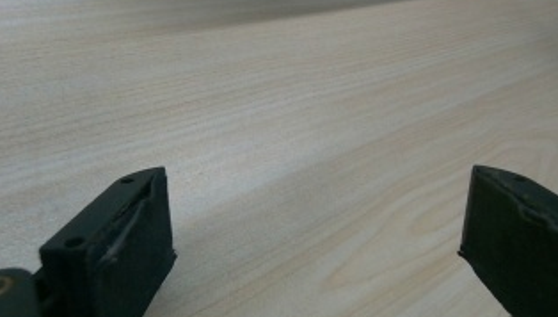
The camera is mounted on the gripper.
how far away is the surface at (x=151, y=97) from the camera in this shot 5.7 inches.
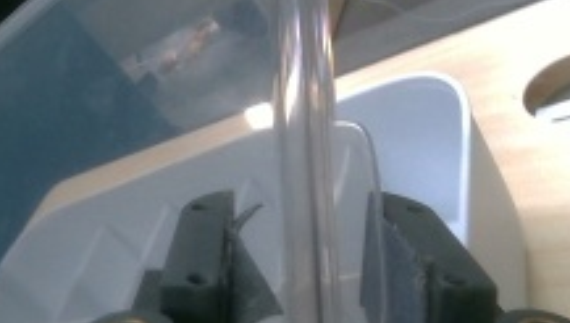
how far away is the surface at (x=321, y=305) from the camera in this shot 3.5 inches.
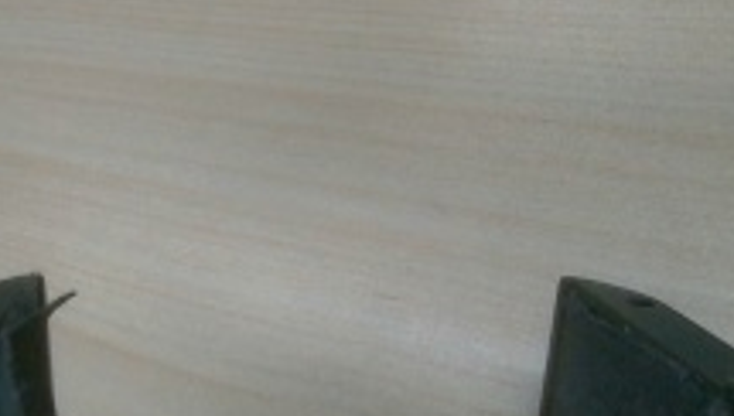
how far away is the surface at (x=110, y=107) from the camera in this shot 6.7 inches.
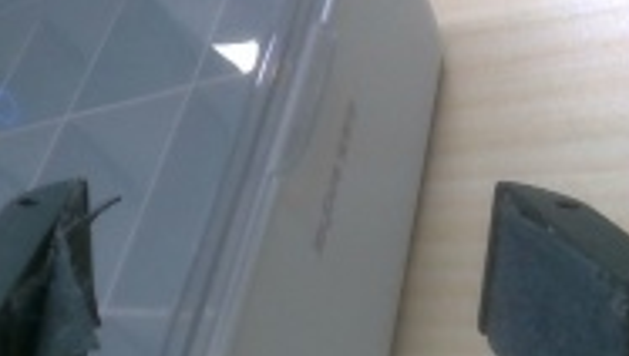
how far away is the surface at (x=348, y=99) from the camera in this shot 7.6 inches.
